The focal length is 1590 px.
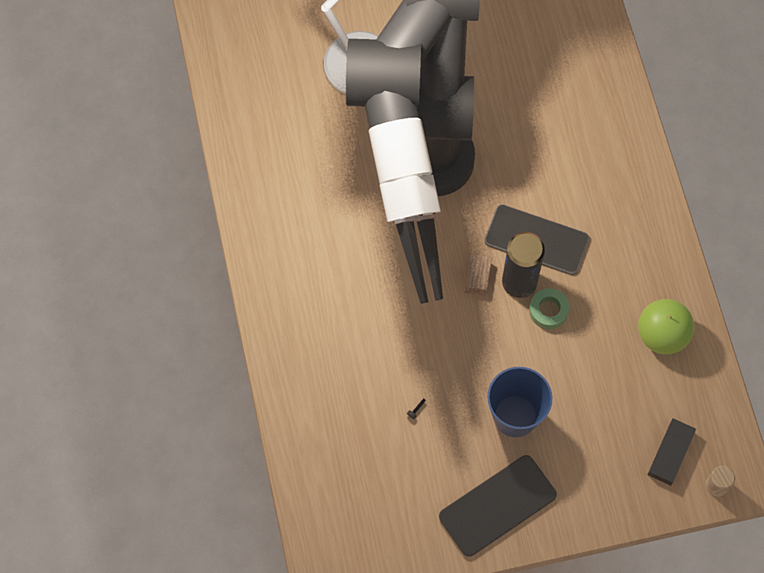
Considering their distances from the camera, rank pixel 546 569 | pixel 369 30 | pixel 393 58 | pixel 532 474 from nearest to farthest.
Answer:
pixel 393 58 → pixel 532 474 → pixel 369 30 → pixel 546 569

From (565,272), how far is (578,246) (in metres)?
0.046

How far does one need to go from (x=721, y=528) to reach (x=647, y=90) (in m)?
1.097

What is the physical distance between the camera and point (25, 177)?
11.430 ft

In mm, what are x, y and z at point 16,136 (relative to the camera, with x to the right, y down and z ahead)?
(-809, -333, 3520)

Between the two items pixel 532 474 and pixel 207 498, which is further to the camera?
pixel 207 498

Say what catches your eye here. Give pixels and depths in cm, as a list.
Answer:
- block (671, 451): 225.8 cm
- cup (518, 401): 230.2 cm

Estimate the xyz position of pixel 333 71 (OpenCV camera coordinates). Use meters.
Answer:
(-0.076, -0.335, 2.480)

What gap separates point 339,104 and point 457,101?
30.7 cm

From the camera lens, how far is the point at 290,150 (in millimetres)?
2453

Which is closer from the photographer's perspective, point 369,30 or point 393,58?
point 393,58

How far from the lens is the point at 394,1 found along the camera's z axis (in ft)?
8.352

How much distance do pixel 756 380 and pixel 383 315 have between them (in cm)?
123.5

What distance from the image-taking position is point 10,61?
3.587 m

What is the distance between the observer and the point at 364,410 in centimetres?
230.3

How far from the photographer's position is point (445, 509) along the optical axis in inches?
88.24

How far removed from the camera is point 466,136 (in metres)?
2.257

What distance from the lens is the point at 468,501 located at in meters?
2.245
